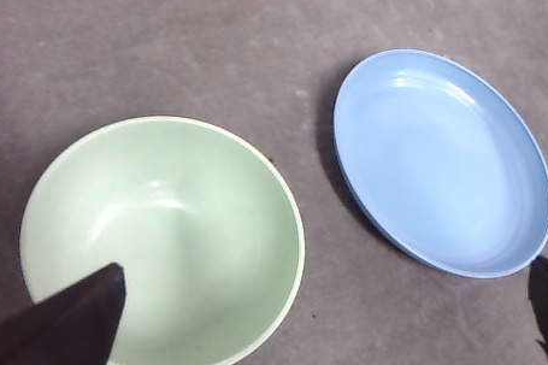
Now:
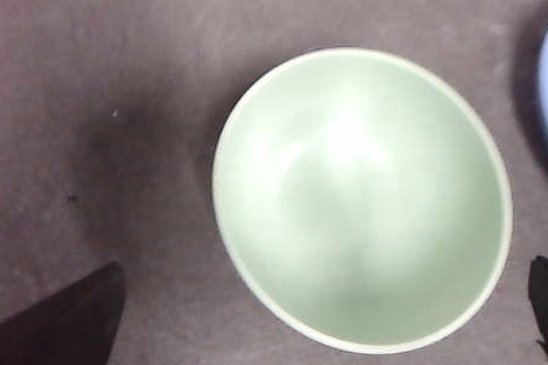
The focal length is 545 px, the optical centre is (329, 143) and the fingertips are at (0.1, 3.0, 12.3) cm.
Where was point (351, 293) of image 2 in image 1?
[172, 336]
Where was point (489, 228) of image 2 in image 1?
[287, 258]
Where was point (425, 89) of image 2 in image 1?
[230, 145]
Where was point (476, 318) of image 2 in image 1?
[294, 344]
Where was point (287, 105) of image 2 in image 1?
[97, 171]
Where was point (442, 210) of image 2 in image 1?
[252, 249]
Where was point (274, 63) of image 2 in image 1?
[83, 134]
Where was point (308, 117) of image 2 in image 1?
[122, 181]
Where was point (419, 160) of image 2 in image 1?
[231, 209]
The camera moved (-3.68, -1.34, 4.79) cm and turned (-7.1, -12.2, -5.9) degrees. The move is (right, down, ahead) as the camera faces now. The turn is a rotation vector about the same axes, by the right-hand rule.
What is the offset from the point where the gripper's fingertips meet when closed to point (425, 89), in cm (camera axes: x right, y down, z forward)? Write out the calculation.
Same point in image 1: (230, 145)
Lens distortion: small
Without the rotation = (230, 145) rotated by (7.1, 12.2, 5.9) degrees = (351, 73)
Parallax in x = 351 − 425 = -74 px
Pixels from centre = 351 − 329 = 22 px
Depth = (focal length × move right − pixels from centre × move ahead) / parallax = (545 × (-3.68) − 22 × 4.79) / (-74) = (-2005.6 − 105.38) / (-74) = -2110.98 / (-74) = 28.5 cm
Right of the camera = (x − centre x) × depth / focal length = (425 − 329) × 28.5 / 545 = 5.0 cm
Down from the camera = (y − centre y) × depth / focal length = (89 − 143) × 28.5 / 545 = -2.8 cm
Offset = (right, down, depth) − fingertips = (5.0, -2.8, 28.5) − (0.1, 3.0, 12.3) = (4.9, -5.8, 16.2) cm
Would closing now pinch that exact spot? no
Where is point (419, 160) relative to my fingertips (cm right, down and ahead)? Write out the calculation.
Same point in image 1: (231, 209)
Lens distortion: small
Without the rotation = (231, 209) rotated by (7.1, 12.2, 5.9) degrees = (346, 136)
Parallax in x = 346 − 419 = -73 px
Pixels from centre = 346 − 329 = 17 px
Depth = (focal length × move right − pixels from centre × move ahead) / parallax = (545 × (-3.68) − 17 × 4.79) / (-73) = (-2005.6 − 81.43) / (-73) = -2087.03 / (-73) = 28.6 cm
Right of the camera = (x − centre x) × depth / focal length = (419 − 329) × 28.6 / 545 = 4.7 cm
Down from the camera = (y − centre y) × depth / focal length = (160 − 143) × 28.6 / 545 = 0.9 cm
Offset = (right, down, depth) − fingertips = (4.7, 0.9, 28.6) − (0.1, 3.0, 12.3) = (4.6, -2.1, 16.3) cm
Would closing now pinch that exact spot? no
